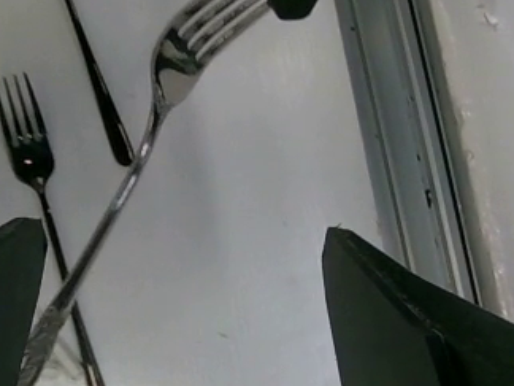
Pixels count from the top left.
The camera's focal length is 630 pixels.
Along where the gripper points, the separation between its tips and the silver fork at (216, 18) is 8.8 cm.
